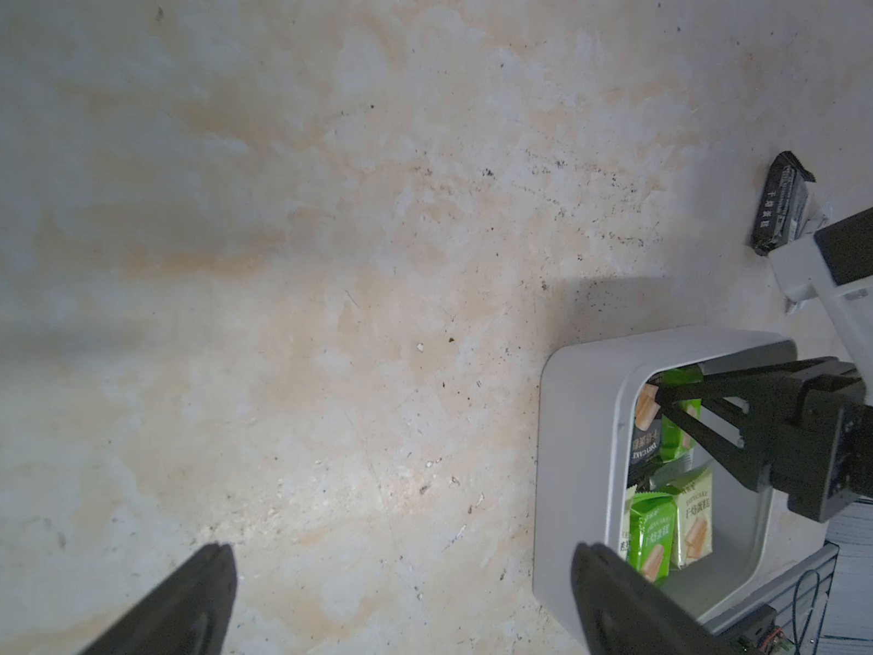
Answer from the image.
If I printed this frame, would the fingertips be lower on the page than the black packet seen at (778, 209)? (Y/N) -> Y
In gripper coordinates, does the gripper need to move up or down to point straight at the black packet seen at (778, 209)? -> up
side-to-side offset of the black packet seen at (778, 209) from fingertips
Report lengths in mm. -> 323 right
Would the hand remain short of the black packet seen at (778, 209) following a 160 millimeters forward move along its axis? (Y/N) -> Y
